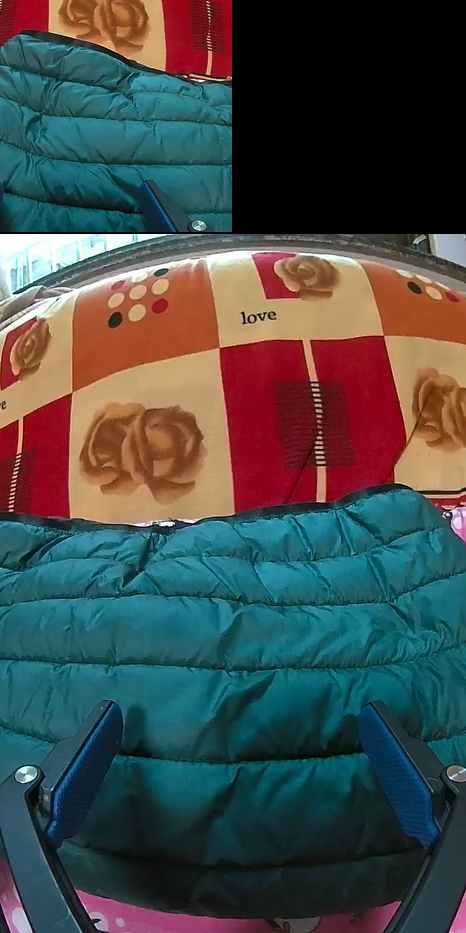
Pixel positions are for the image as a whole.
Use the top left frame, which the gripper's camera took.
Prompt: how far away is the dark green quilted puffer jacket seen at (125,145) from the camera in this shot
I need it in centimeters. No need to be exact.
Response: Somewhere near 16 centimeters.

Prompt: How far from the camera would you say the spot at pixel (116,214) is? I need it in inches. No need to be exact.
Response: About 5 inches.

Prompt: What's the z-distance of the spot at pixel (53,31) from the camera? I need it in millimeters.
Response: That's 438 millimeters.

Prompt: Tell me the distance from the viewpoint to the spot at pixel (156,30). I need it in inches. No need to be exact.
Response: It's 18 inches away.

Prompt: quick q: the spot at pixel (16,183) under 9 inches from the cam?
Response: Yes.

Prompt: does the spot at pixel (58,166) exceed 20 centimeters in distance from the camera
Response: No.

